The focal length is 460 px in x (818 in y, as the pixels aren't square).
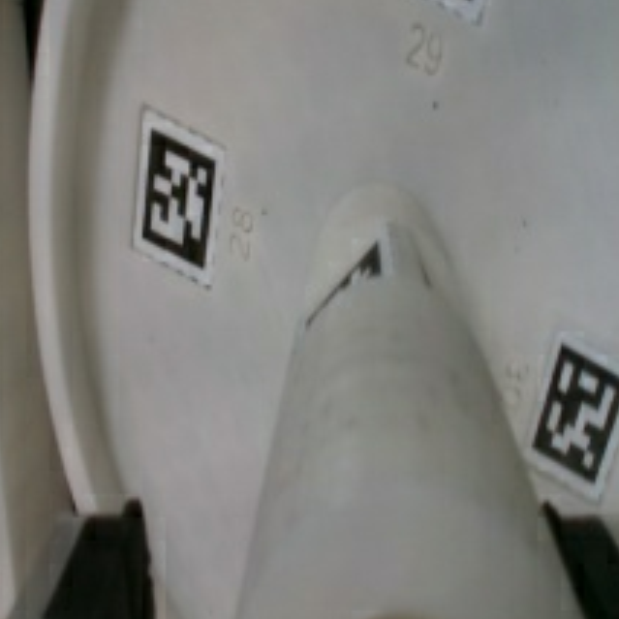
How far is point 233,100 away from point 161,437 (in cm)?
6.8

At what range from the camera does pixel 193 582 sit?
16.3 cm

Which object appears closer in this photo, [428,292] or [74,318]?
[428,292]

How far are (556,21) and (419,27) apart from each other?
3.5 centimetres

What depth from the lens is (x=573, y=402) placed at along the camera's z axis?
13.7 cm

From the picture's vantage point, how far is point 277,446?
0.205ft

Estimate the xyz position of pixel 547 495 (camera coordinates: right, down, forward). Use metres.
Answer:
(0.074, 0.032, 0.143)

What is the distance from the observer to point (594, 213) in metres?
0.13

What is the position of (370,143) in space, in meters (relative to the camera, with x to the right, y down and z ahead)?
(0.017, -0.027, 0.130)

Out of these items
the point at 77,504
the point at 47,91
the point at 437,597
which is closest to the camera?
the point at 437,597

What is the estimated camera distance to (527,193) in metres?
0.13

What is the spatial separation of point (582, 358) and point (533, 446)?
20 mm

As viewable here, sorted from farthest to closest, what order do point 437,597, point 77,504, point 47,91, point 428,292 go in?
point 77,504 > point 47,91 > point 428,292 > point 437,597

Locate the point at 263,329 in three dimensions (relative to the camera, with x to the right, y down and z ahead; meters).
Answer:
(-0.015, 0.004, 0.144)

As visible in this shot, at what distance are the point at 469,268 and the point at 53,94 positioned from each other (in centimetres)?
12.0

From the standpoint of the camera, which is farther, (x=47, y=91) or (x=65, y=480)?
(x=65, y=480)

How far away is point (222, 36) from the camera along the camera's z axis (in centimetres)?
13.0

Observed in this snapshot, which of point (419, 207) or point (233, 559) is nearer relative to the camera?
point (419, 207)

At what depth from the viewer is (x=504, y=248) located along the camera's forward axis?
131 mm

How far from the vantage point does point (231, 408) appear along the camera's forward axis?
150 millimetres

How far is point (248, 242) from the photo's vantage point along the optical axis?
5.50 inches

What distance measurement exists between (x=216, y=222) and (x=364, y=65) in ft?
0.17

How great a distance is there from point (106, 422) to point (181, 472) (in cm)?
2.7
